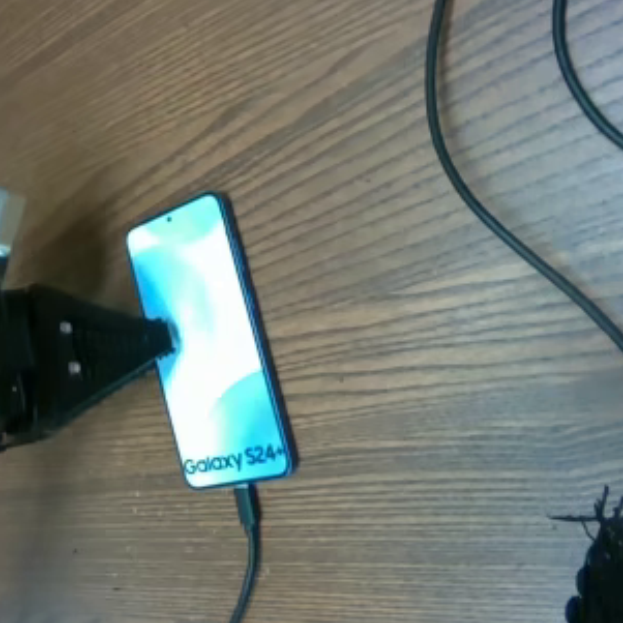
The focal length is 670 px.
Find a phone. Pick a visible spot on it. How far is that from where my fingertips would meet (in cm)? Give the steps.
Where the fingertips would meet: pixel (263, 550), depth ≈ 9.5 cm
Phone: pixel (185, 253), depth ≈ 37.9 cm
Forward = object depth − fingertip depth = 37.9 − 9.5 = 28.4 cm
Right of the fingertips ≈ -4.5 cm
Down from the fingertips ≈ -6.3 cm
Total distance = √(forward² + right² + down²) = √(28.4² + (-4.5)² + (-6.3)²) = 29.4 cm
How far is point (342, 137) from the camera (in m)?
0.333
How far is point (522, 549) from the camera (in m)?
0.299
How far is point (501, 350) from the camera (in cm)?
29.9
